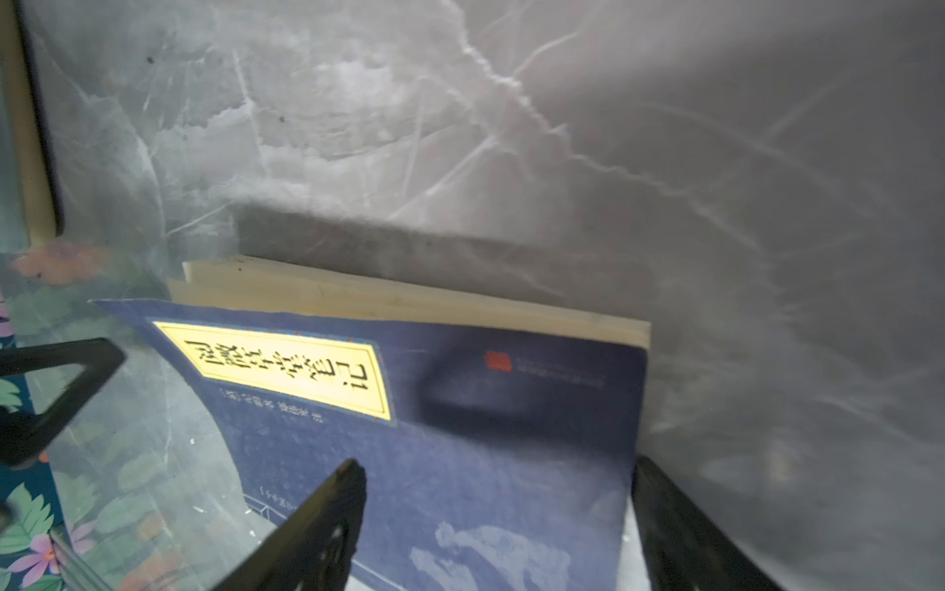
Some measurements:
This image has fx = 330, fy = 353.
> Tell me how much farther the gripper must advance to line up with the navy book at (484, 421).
0.7 cm
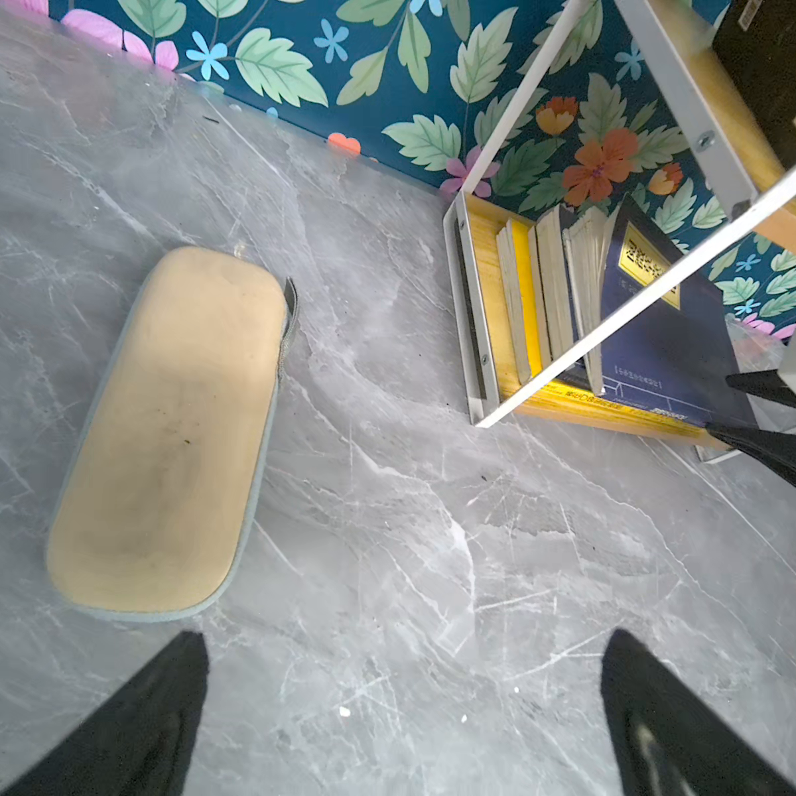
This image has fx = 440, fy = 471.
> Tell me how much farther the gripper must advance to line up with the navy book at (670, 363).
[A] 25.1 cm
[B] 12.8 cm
[A]
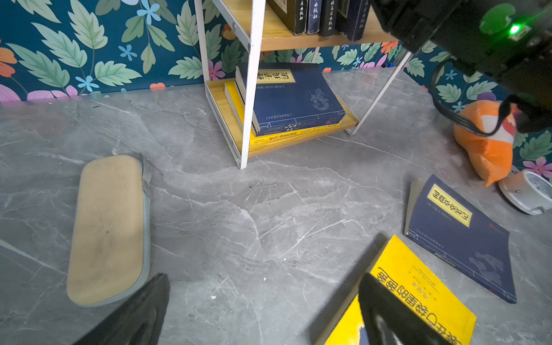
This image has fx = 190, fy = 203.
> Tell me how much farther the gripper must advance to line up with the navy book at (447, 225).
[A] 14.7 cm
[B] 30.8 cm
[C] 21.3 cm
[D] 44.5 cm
[C]
